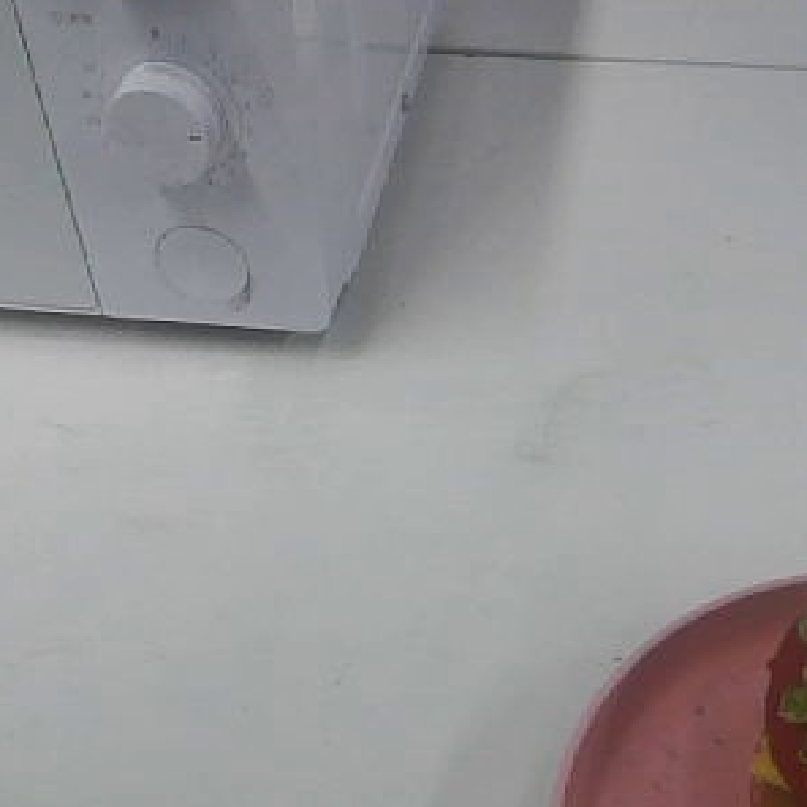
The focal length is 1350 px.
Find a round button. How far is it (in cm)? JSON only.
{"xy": [205, 264], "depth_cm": 51.1}
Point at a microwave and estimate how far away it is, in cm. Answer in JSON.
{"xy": [137, 142], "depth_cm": 45.5}
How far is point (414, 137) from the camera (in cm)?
64.7
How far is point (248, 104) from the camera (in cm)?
45.7
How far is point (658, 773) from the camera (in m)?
0.41
